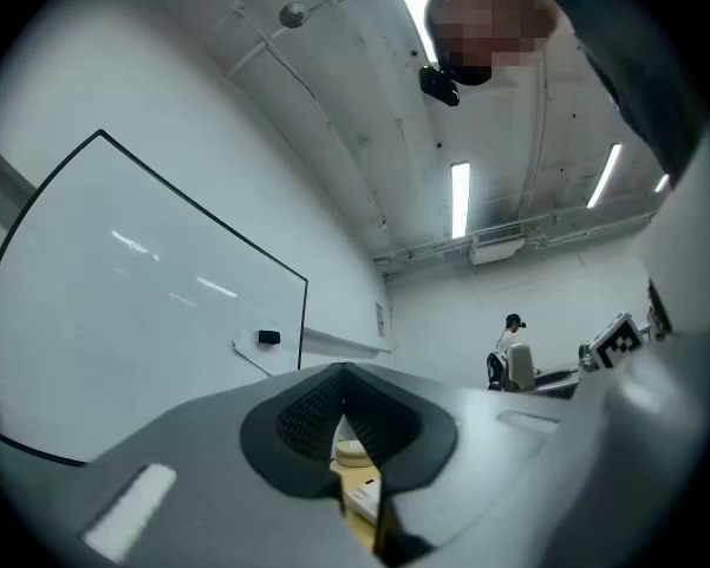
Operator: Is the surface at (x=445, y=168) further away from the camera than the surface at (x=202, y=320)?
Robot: Yes.
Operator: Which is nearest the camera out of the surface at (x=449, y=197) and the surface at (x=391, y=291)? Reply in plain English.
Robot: The nearer one is the surface at (x=449, y=197).
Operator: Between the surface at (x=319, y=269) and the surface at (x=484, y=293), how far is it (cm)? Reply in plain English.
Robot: approx 315 cm
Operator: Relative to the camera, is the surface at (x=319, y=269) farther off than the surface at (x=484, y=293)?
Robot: No.
